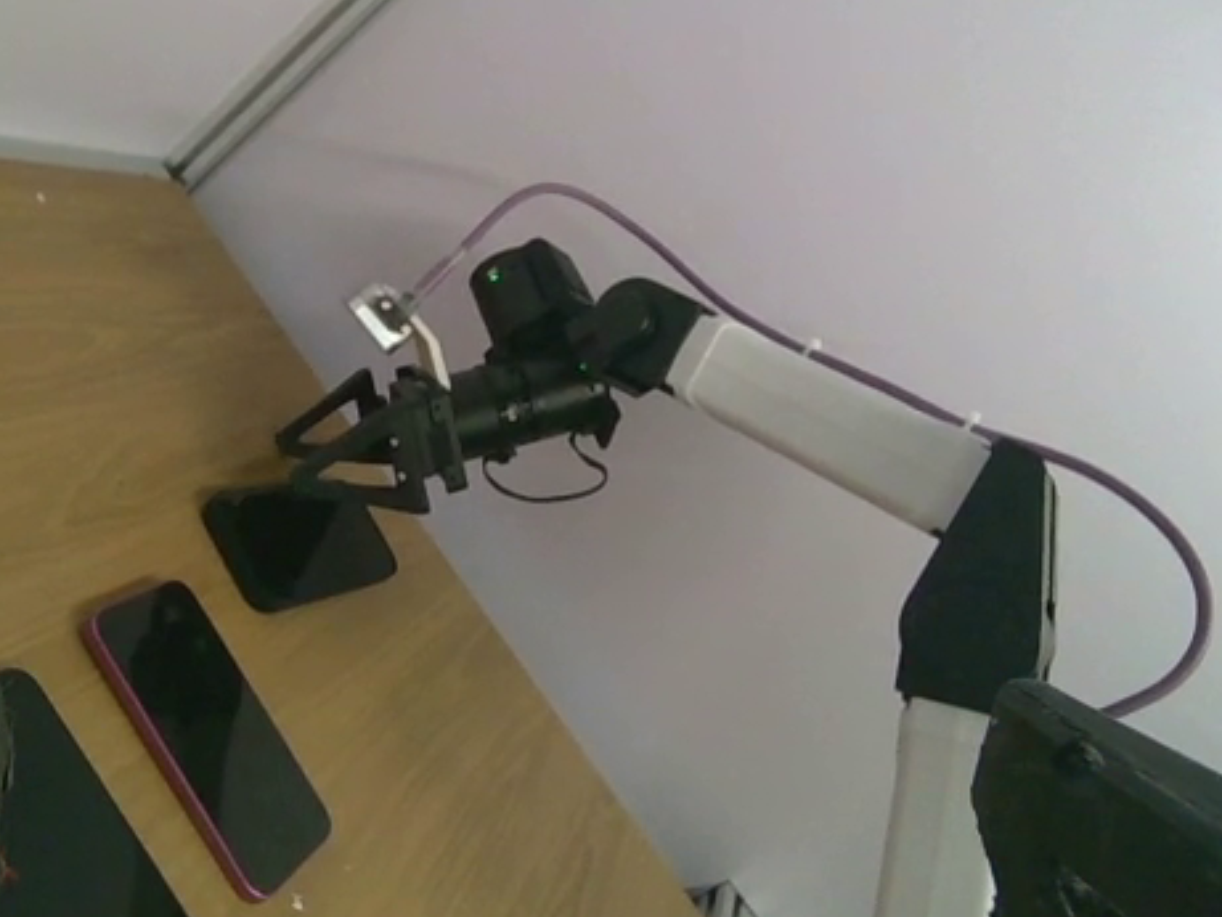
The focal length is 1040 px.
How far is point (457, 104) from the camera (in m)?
0.81
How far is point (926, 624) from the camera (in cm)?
49.0
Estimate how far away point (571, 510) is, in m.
0.81
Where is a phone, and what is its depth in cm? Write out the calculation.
Location: (221, 751)
Endpoints: (129, 600), (294, 872)
Size in the image = √((294 - 129)² + (872 - 600)²) = 318 px
True size ≈ 14.3 cm
Distance from the camera = focal length · true size / size in the image = 1040 · 14.3 / 318 = 46.8 cm
